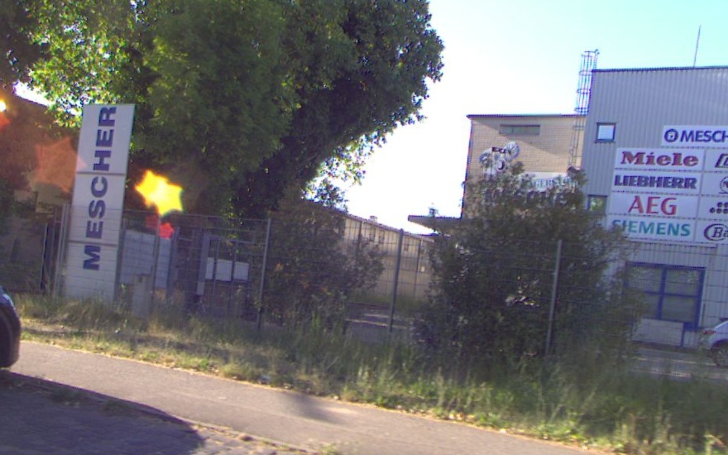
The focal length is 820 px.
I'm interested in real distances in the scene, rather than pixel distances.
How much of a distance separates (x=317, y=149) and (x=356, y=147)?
10.5 metres

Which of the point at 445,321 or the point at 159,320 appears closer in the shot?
the point at 445,321

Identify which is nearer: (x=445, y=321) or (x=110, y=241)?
(x=445, y=321)

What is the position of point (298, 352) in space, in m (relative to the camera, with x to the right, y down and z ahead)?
(-0.92, 1.69, 11.29)

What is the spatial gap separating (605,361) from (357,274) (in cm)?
477

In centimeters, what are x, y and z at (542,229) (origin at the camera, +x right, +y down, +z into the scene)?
(277, 6, 1323)

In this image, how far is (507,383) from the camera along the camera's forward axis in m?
11.7

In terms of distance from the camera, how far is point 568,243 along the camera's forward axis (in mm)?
12868

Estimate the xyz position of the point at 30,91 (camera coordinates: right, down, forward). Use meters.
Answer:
(-11.29, -4.44, 27.13)

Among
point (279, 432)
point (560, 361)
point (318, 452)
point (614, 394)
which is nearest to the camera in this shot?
point (318, 452)

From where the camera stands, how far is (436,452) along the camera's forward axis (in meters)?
7.24

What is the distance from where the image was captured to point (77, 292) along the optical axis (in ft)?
54.0

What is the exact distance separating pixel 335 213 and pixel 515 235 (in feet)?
11.4

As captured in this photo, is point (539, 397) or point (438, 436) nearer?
point (438, 436)

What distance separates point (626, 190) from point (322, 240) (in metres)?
27.8

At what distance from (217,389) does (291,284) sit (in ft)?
17.0

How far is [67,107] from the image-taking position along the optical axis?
28.7 m

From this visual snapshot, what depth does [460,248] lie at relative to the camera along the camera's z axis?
13.1m

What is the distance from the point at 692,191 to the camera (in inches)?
1489

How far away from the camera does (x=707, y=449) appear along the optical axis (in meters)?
8.56

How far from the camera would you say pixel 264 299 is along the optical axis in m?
14.4

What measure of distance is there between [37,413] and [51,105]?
28.0m

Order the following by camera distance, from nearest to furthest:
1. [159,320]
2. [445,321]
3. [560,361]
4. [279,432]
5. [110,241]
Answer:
1. [279,432]
2. [560,361]
3. [445,321]
4. [159,320]
5. [110,241]
